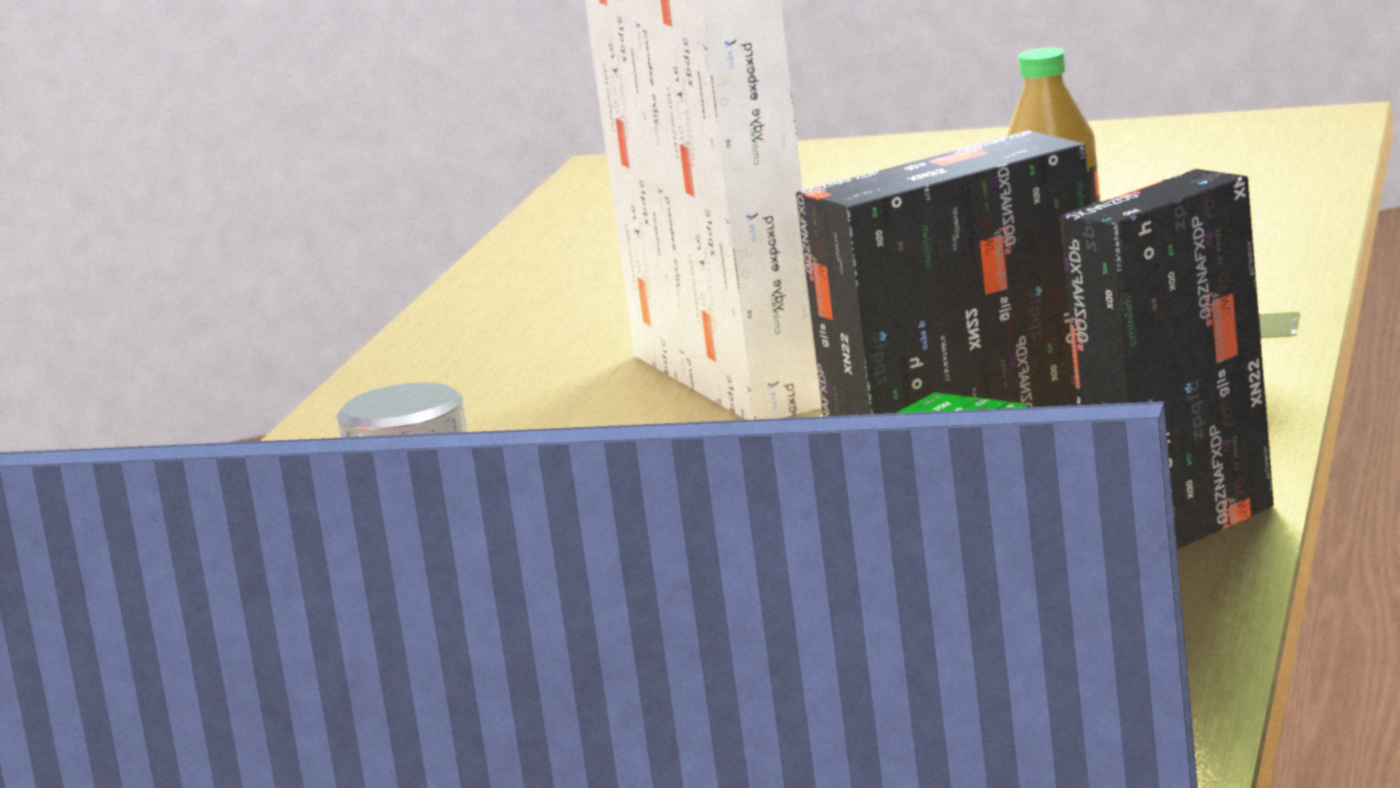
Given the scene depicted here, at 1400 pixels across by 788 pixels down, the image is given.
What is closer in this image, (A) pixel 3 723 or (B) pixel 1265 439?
(A) pixel 3 723

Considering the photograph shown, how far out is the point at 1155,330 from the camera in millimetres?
1782

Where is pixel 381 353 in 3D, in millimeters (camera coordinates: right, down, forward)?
(-234, -30, 2408)

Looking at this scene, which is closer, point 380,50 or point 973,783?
point 973,783

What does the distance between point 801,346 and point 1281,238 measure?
455 mm

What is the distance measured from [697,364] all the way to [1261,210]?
0.52 meters

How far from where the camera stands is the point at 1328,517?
4.20 meters

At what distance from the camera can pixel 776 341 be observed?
2123mm

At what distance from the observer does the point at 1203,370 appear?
1811 millimetres

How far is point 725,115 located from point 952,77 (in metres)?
3.26

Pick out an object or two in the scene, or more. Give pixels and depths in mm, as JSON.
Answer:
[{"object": "box", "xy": [945, 277], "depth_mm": 1924}]

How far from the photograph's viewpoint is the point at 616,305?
245.2 cm

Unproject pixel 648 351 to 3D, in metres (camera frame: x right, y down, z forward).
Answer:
(-0.036, -0.030, 2.288)

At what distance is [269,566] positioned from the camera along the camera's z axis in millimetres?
1281

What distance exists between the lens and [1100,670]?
1.21 meters

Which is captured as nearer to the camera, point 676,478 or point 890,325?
point 676,478

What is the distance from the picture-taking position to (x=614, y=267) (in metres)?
2.56

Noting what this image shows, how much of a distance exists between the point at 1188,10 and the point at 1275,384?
3.38 m
